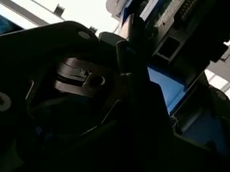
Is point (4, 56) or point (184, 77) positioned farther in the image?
point (184, 77)

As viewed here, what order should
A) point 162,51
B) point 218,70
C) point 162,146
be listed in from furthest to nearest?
point 218,70 > point 162,51 > point 162,146

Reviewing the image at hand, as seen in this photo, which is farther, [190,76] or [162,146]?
[190,76]

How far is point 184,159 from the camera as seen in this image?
8.4 cm

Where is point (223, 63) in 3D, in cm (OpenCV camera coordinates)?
(11.1, -2.3, 29.0)

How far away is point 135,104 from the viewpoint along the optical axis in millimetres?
86

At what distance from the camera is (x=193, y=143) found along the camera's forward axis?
0.09 metres

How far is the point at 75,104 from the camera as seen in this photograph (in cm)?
10.5

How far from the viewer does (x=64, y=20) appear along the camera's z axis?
310 mm

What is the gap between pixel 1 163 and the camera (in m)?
0.07

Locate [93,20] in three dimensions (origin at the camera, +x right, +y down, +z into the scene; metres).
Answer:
(-0.023, -0.069, 0.304)

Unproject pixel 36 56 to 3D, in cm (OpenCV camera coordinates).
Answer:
(-2.4, -0.9, 9.2)

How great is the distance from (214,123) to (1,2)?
274 millimetres

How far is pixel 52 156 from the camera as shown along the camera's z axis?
70 millimetres

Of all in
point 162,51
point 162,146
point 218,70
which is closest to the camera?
point 162,146

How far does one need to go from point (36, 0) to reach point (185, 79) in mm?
225

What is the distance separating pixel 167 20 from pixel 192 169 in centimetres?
6.5

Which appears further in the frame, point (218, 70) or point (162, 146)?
point (218, 70)

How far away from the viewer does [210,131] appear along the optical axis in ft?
0.34

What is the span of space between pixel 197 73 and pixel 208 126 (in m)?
0.03

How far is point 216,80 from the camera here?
32.1 centimetres

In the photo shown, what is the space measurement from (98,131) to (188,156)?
0.090 feet

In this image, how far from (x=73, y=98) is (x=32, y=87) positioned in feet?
0.06
